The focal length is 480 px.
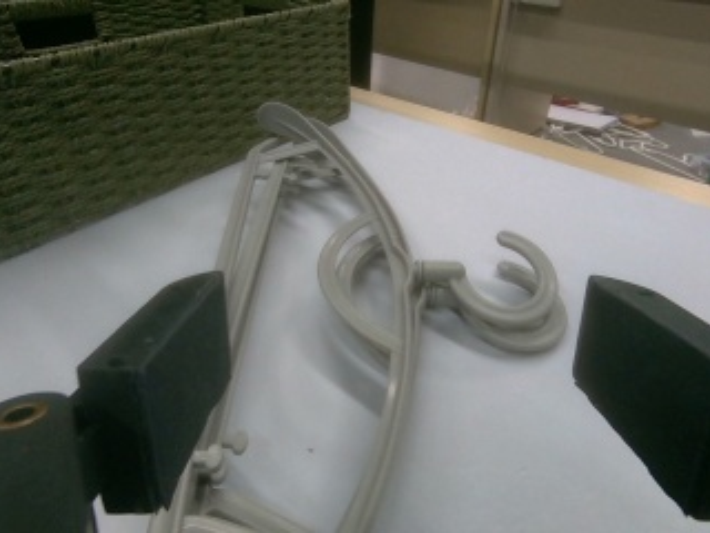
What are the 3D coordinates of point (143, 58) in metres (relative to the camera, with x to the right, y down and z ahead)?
(-0.155, -0.152, 0.352)

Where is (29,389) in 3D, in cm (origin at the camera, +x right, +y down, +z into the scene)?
(-16.6, 6.3, 24.5)

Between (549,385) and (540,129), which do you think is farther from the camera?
(540,129)

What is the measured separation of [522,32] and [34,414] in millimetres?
1828

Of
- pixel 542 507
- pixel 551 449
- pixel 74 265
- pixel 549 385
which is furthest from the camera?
pixel 74 265

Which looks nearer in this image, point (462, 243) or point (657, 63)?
point (462, 243)

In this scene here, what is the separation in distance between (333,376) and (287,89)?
316 mm

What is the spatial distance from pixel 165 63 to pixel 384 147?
21.1cm

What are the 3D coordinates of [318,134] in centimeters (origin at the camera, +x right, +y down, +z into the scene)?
(-3.0, -11.0, 40.2)

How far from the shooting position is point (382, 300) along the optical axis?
0.297 metres

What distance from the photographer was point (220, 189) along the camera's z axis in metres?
0.412

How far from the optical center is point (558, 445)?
8.56 inches

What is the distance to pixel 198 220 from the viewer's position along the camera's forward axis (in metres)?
0.371

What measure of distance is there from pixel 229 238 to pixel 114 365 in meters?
0.277

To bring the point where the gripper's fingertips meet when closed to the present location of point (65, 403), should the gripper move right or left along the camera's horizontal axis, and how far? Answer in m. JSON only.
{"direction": "left", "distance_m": 0.049}

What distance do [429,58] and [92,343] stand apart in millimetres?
1876

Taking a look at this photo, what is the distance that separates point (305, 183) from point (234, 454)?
10.40 inches

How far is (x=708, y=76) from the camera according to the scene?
1309 millimetres

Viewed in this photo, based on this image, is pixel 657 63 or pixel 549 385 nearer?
pixel 549 385

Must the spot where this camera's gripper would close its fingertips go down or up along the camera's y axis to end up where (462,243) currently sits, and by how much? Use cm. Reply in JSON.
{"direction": "up", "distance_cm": 2.3}

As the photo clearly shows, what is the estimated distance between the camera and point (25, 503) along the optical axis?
0.157 ft

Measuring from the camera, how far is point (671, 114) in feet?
4.649

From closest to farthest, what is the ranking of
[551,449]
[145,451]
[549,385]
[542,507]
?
[145,451] → [542,507] → [551,449] → [549,385]

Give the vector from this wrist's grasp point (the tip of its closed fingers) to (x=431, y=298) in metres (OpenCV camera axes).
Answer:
(0.036, 0.012, 0.173)

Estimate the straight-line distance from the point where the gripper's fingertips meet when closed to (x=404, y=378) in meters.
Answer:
0.136

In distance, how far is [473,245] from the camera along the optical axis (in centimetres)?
34.4

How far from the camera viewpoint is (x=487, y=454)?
21.5 centimetres
